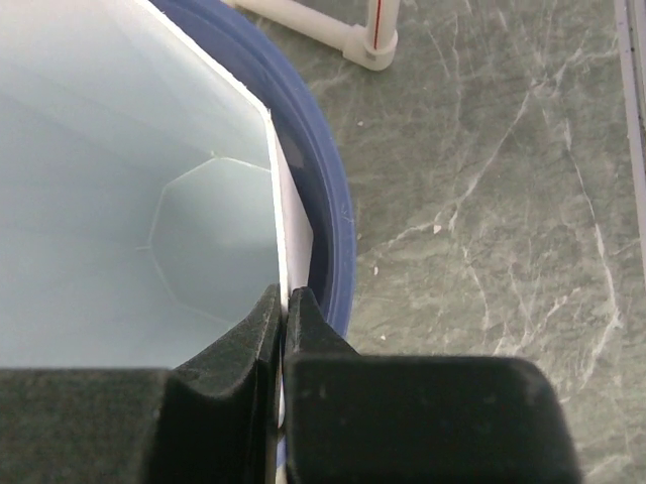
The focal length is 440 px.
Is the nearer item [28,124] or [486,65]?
[28,124]

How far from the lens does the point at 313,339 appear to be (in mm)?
94

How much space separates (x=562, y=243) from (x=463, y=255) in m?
0.098

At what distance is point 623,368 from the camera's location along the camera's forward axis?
433 mm

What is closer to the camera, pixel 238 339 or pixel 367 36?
pixel 238 339

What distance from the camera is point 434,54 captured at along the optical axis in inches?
18.10

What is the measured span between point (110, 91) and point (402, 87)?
13.41 inches

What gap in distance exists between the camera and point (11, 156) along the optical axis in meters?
0.201

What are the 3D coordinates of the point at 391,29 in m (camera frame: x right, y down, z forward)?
(0.060, -0.188, 0.388)

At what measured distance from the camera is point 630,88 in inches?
17.70

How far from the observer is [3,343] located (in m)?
0.224

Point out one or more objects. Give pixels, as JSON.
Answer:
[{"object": "blue-rimmed tub", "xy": [332, 202]}]

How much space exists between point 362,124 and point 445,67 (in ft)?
0.343

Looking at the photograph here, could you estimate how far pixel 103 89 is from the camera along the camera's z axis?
18.2 centimetres

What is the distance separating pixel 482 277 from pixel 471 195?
0.084 meters

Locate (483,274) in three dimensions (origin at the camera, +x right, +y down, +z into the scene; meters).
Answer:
(0.161, 0.033, 0.445)

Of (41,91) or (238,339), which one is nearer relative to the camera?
(238,339)

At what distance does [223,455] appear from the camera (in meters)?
0.054
